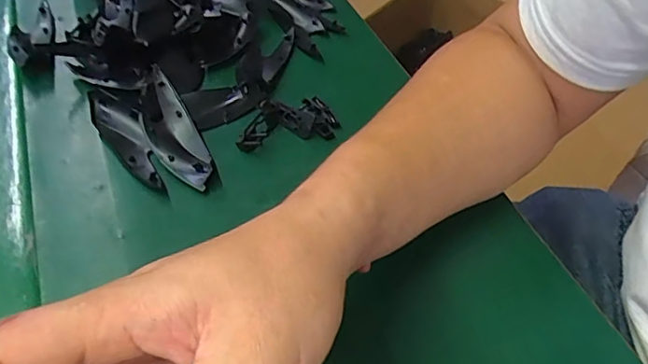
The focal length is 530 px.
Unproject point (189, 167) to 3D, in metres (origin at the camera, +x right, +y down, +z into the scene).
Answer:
(-0.090, -0.010, 0.353)

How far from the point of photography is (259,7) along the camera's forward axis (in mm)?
470

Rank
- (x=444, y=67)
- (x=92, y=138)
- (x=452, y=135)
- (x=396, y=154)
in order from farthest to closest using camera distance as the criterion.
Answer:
(x=92, y=138), (x=444, y=67), (x=452, y=135), (x=396, y=154)

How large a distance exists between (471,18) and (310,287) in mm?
1159

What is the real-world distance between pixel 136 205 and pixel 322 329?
0.192 metres

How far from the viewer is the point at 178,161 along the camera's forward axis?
356mm

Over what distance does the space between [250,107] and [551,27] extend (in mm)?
211

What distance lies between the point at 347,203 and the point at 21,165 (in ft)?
0.813

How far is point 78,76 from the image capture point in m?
0.410

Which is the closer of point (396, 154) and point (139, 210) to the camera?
point (396, 154)

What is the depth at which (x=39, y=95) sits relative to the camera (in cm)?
41.5

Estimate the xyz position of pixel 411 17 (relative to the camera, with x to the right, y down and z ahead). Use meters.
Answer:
(0.176, -0.333, 1.071)

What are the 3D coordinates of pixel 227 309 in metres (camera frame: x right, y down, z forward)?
(-0.033, 0.044, 0.182)

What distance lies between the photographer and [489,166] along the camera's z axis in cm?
31.8

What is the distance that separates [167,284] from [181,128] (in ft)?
0.686

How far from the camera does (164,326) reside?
180mm

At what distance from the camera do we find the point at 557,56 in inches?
12.87

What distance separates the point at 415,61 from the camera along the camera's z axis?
3.765 feet

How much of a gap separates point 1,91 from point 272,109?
0.210 m

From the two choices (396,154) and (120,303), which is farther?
(396,154)

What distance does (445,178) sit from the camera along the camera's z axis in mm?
294

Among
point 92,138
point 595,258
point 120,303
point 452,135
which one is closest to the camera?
point 120,303

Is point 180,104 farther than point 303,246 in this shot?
Yes
